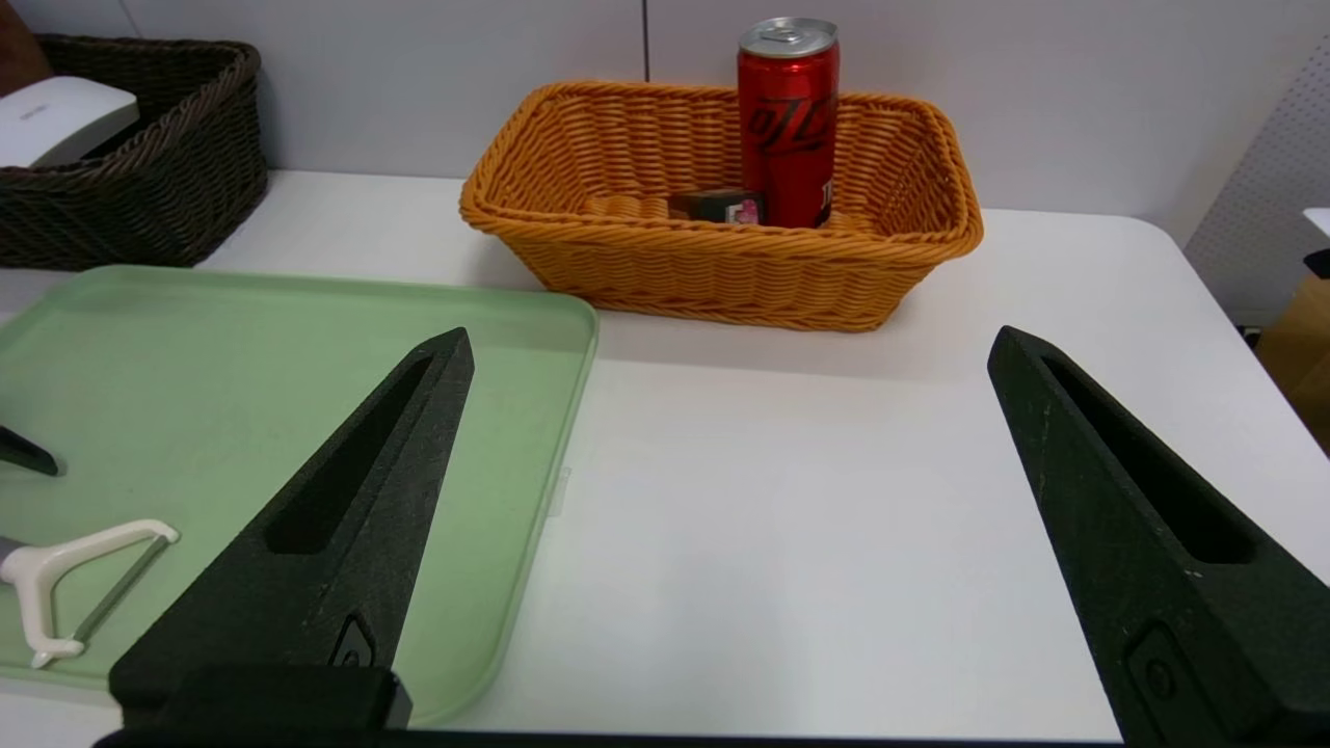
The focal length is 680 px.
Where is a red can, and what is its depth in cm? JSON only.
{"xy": [787, 45], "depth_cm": 35.6}
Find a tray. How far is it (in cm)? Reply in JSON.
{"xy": [187, 375], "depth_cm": 40.6}
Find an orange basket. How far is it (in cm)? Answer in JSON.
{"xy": [603, 147], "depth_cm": 51.5}
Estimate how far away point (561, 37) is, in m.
0.483
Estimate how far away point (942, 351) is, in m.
0.420
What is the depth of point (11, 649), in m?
0.286
